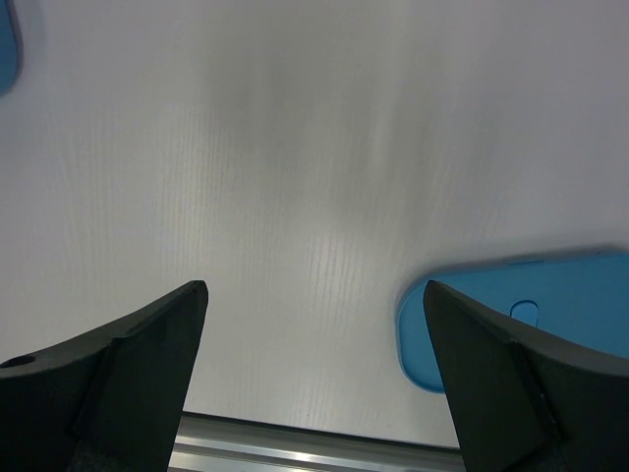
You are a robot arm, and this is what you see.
Tell me if the surface at column 195, row 243 is beyond 440 millimetres from the camera. Reply YES or NO. NO.
I'd like the distance from the camera to the surface at column 474, row 438. Reply in plain English. The distance between the lens and the surface at column 474, row 438 is 104 millimetres.
I'd like the distance from the camera to the surface at column 115, row 41. Reply in plain English. Seen from the camera, the surface at column 115, row 41 lies at a depth of 236 millimetres.
